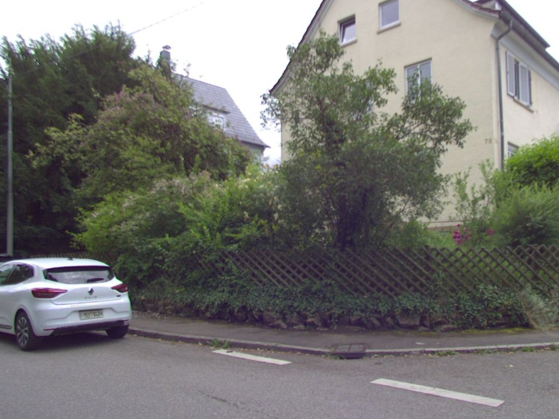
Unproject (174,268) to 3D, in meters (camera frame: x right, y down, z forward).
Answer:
(-2.28, 1.28, 11.36)

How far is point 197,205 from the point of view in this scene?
11.9 meters

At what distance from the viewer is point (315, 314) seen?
29.3 ft

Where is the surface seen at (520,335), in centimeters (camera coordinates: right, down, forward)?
(379, 192, 775)

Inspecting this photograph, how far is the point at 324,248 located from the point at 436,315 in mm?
2243

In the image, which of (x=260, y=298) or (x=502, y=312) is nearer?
(x=502, y=312)

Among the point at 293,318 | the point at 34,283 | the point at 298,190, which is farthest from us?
the point at 298,190

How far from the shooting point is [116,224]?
479 inches

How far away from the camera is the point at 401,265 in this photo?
918cm

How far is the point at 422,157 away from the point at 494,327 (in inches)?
123

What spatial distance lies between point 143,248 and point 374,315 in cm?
585

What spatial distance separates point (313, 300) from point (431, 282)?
209 centimetres

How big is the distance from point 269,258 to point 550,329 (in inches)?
196

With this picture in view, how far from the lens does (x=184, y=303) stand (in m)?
10.8

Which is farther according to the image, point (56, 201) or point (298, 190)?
point (56, 201)

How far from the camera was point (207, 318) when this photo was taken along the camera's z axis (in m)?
10.2

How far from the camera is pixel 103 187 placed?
15746 millimetres

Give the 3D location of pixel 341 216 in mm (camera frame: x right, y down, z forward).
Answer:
(1173, 142, 9620)

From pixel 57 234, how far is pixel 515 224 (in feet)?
48.8

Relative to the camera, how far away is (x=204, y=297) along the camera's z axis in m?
10.3

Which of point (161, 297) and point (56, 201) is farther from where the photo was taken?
point (56, 201)

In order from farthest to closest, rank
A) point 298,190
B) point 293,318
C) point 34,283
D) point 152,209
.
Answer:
point 152,209
point 298,190
point 293,318
point 34,283

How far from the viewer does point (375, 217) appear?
31.5 feet
